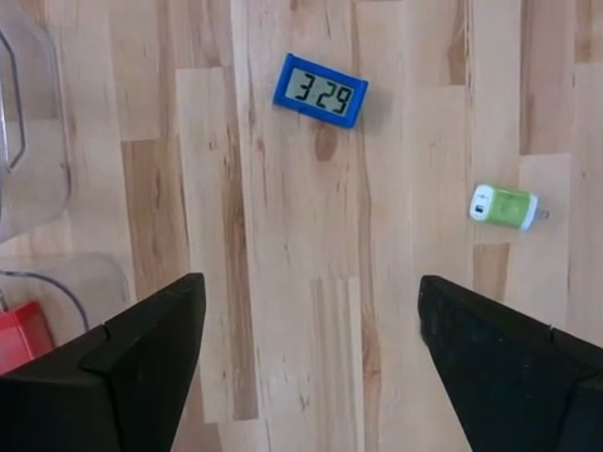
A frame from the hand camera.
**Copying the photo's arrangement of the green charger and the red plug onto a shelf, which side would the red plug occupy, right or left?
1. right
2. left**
2.

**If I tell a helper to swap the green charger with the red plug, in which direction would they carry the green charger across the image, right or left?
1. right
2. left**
2.

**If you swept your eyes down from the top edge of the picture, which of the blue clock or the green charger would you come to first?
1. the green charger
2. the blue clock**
2.

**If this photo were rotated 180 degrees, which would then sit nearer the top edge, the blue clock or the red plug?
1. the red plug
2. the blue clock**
1.

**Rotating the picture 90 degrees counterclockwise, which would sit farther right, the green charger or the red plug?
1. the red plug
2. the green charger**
1.

